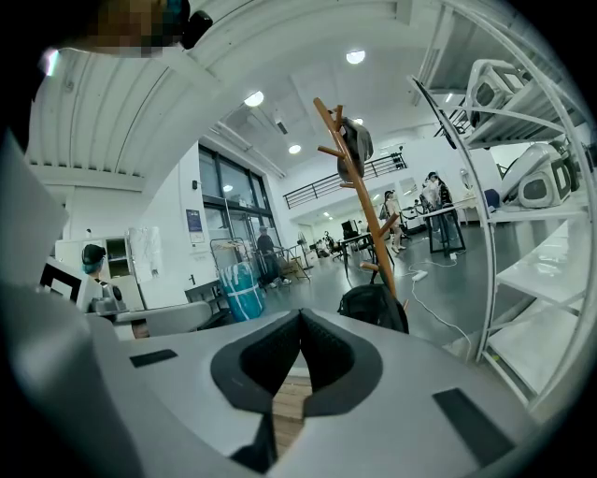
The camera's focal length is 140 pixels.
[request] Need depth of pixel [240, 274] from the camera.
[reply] 2.02 meters.
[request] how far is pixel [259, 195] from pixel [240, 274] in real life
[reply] 4.08 meters.
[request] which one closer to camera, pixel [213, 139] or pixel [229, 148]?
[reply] Pixel [213, 139].
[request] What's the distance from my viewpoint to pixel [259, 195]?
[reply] 5.36 meters.
